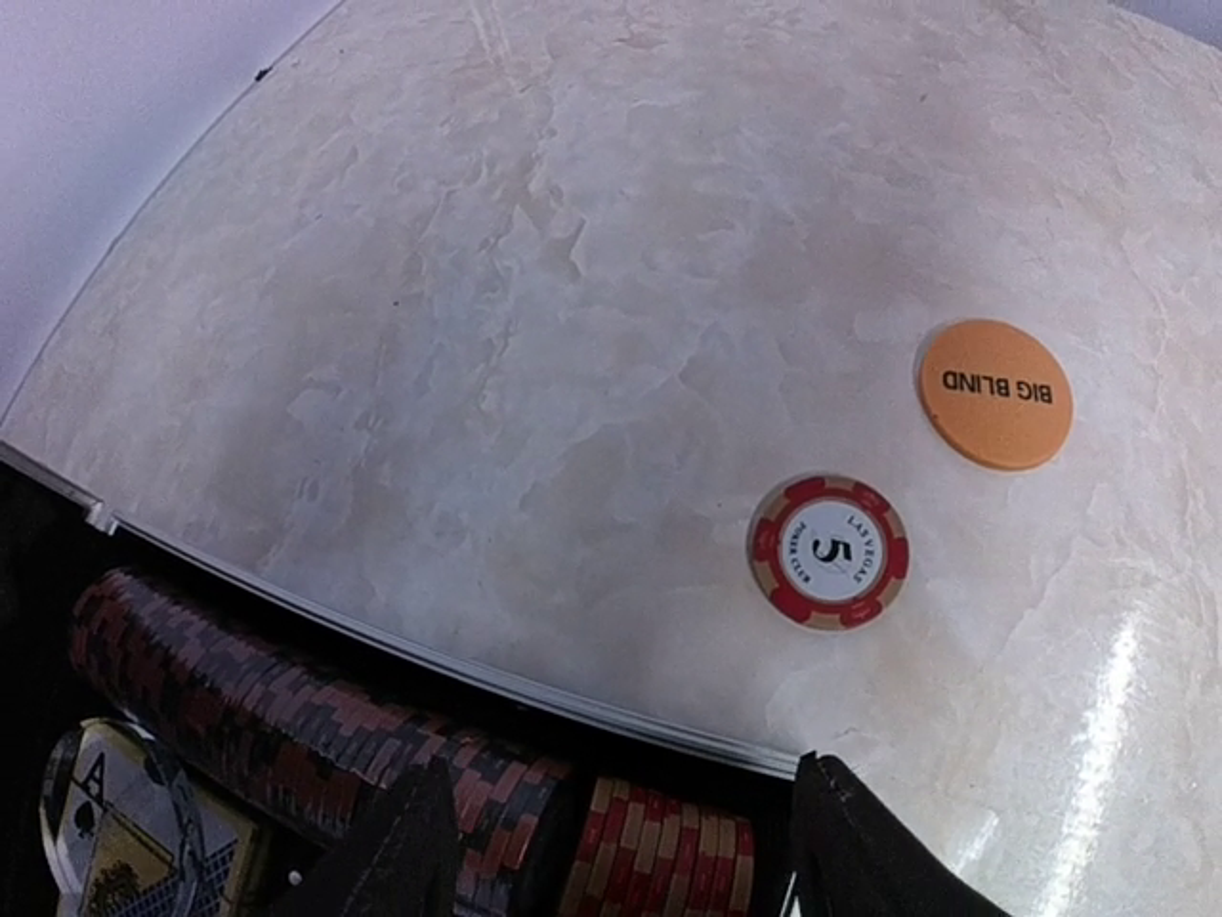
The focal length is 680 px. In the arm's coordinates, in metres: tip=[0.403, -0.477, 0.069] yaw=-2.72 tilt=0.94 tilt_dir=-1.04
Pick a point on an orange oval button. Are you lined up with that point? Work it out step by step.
Orange oval button: pixel (995, 390)
Where the gripper would land if lowered straight down: (639, 791)
Error right in the image ≈ 0.102 m
Error up in the image ≈ 0.095 m
Image right, in the arm's axes = (cos(yaw), sin(yaw)) = (cos(-2.72), sin(-2.72)) = (-0.912, -0.409)
Image up, in the arm's axes = (-sin(yaw), cos(yaw)) = (0.409, -0.912)
Move = error right × image right + error up × image up = 0.102 × (-0.912, -0.409) + 0.095 × (0.409, -0.912) = (-0.054, -0.128) m
New position = tip + move = (0.403, -0.477) + (-0.054, -0.128) = (0.349, -0.605) m
Distance to move = √((-0.054)² + (-0.128)²) = 0.139 m
Lined up (within 0.02 m)? 0.139 ≥ 0.02, so no
